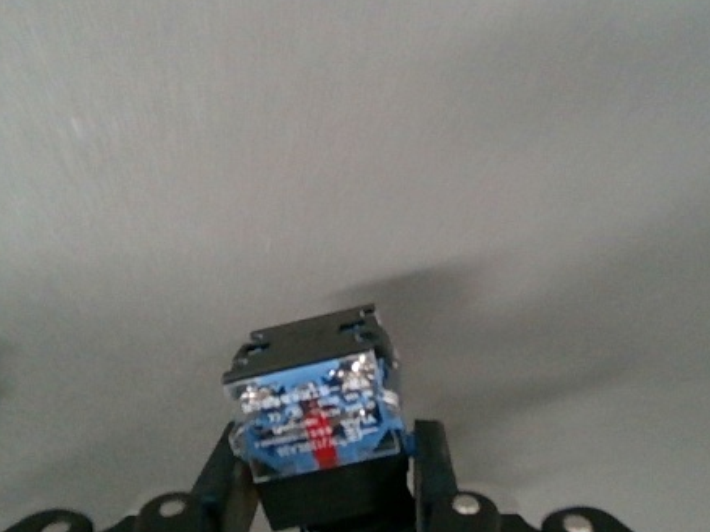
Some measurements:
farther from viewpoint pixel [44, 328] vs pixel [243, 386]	pixel [44, 328]
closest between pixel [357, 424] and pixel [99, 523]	pixel [357, 424]
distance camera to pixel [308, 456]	134 millimetres
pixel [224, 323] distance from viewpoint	187 millimetres
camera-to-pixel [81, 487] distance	205 millimetres
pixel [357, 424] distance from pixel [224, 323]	69 millimetres
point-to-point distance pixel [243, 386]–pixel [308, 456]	20 millimetres
